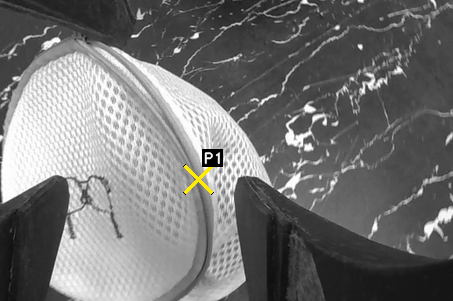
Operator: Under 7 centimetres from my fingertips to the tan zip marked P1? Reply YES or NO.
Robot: YES
